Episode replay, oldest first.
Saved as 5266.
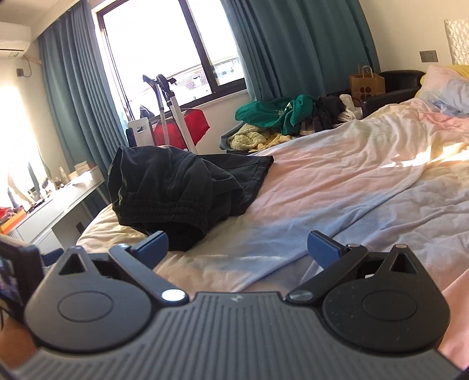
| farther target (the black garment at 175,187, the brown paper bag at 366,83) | the brown paper bag |
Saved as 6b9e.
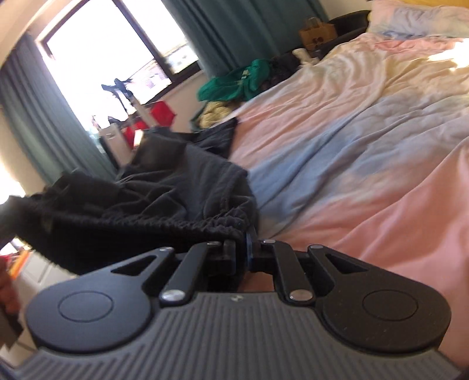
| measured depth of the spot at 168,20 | 145.5cm |
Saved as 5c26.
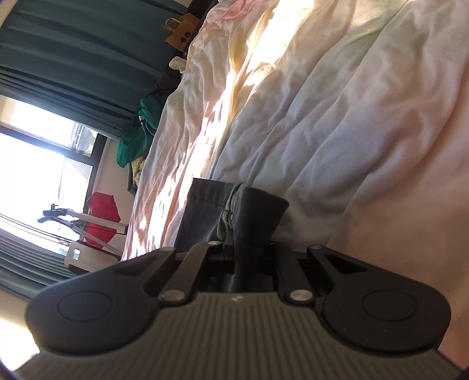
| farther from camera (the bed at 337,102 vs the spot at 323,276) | the bed at 337,102 |
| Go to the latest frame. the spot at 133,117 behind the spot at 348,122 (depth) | 134.0cm |
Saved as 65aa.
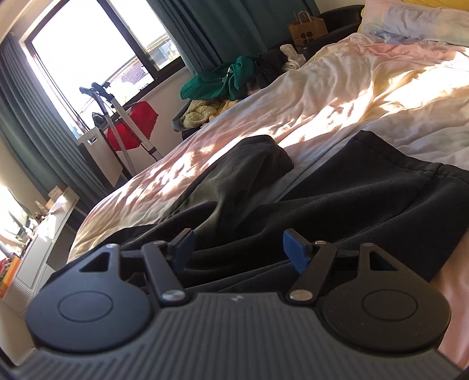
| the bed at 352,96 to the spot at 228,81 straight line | 105.5cm |
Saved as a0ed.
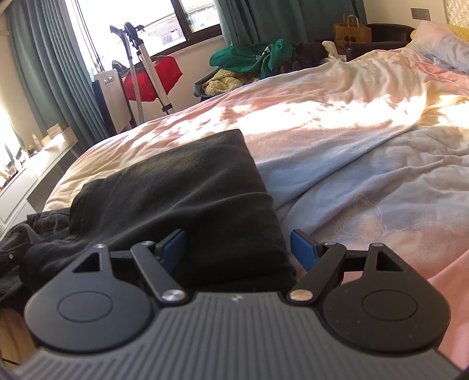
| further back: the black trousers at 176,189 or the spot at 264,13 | the spot at 264,13 |
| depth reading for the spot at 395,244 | 14.9cm |
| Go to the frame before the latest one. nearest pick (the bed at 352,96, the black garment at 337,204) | the black garment |
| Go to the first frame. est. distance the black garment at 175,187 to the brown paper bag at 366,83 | 162.8cm |
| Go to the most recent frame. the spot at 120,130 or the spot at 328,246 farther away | the spot at 120,130 |
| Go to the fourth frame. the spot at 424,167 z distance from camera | 19.8cm |
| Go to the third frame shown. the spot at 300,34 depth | 23.2cm |
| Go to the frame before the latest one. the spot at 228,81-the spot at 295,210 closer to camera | the spot at 295,210 |
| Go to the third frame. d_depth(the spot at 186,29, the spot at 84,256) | 20.2cm |
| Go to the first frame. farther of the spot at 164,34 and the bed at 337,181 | the spot at 164,34 |
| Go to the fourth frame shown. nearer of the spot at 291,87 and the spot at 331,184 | the spot at 331,184 |
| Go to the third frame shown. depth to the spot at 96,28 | 111.6cm |
